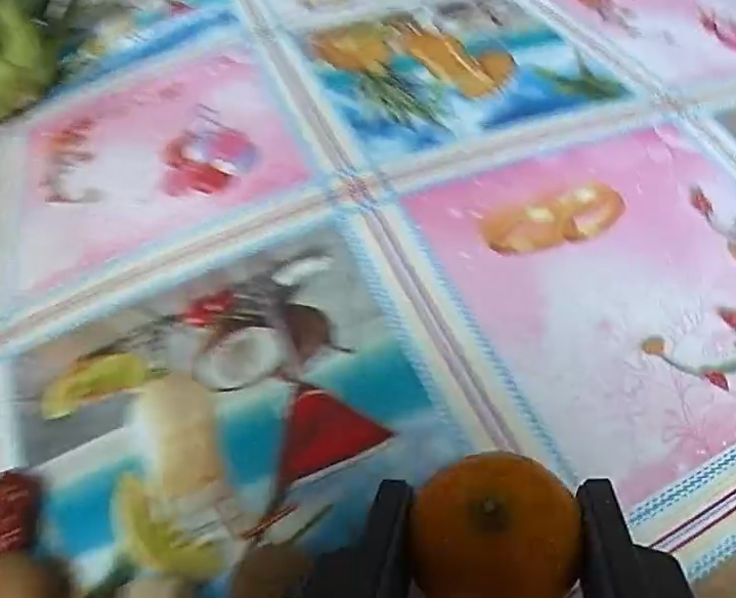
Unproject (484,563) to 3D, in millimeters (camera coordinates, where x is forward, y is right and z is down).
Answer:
(94, 18, 43)

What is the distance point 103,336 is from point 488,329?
0.121 metres

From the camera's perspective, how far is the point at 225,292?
196 mm

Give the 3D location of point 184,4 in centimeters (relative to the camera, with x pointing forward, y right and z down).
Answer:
(34.9, -12.0, -18.0)

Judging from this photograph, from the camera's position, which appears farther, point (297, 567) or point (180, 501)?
point (180, 501)

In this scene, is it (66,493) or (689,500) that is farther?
(66,493)

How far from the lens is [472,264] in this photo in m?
0.194

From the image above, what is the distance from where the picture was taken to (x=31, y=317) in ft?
0.658

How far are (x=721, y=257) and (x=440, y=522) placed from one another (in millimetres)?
147

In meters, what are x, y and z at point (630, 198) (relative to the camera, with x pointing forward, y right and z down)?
(0.207, 0.091, -0.037)

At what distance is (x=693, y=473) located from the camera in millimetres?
142

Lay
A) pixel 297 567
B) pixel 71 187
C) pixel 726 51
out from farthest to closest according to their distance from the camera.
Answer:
pixel 726 51, pixel 71 187, pixel 297 567

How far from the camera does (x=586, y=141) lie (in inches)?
9.01

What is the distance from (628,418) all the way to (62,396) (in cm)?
16.6

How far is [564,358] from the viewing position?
6.64 inches

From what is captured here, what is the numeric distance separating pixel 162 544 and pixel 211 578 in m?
0.017

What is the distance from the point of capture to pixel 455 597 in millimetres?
96

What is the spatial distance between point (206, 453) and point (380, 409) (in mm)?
49

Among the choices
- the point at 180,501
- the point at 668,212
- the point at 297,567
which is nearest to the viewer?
the point at 297,567

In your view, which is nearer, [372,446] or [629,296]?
[372,446]

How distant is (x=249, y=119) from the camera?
10.05 inches

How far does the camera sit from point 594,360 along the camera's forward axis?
0.168 m

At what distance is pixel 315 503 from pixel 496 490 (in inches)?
2.53
